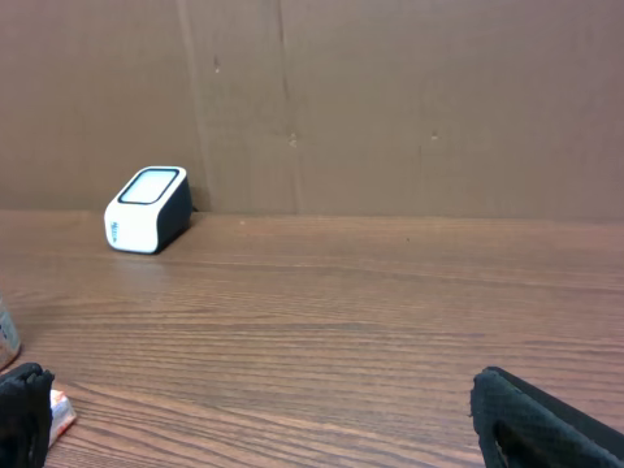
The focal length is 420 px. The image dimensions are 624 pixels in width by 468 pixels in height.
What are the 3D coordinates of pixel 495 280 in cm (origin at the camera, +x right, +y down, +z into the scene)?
(19.2, 4.9, 46.3)

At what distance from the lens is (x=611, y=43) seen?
487 mm

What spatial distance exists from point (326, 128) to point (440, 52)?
0.166 m

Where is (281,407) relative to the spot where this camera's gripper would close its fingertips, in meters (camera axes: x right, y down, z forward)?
(-0.014, 0.098, 0.225)

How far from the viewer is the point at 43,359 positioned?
1.242 ft

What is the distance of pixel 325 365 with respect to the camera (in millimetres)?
358

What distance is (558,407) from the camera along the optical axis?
0.249 feet

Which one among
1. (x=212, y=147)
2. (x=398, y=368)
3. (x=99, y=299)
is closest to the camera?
(x=398, y=368)

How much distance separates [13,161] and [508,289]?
2.836 feet

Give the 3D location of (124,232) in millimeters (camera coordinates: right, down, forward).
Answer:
(-258, -3, 556)

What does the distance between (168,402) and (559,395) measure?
0.294 meters

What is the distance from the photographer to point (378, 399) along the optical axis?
0.324m

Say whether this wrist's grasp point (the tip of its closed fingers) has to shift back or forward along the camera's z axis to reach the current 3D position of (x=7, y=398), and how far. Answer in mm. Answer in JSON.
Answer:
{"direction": "back", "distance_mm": 20}

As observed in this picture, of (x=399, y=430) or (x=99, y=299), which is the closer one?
(x=399, y=430)

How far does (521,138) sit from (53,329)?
0.590m

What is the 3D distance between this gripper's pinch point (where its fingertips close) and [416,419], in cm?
24.8

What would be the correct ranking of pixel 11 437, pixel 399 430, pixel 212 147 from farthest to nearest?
1. pixel 212 147
2. pixel 399 430
3. pixel 11 437

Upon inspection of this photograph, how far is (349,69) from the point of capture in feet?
1.806

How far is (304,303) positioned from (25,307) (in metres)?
0.325

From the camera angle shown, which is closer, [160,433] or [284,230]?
[160,433]

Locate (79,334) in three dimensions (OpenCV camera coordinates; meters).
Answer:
(-0.237, 0.103, 0.409)

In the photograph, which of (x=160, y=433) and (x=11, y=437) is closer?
(x=11, y=437)

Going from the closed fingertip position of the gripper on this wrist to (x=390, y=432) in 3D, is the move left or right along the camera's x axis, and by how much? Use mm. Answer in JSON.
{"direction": "right", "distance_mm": 63}

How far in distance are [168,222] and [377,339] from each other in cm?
33.7

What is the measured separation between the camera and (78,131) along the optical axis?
69.0 centimetres

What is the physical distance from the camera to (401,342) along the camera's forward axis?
380mm

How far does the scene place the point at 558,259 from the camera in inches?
19.34
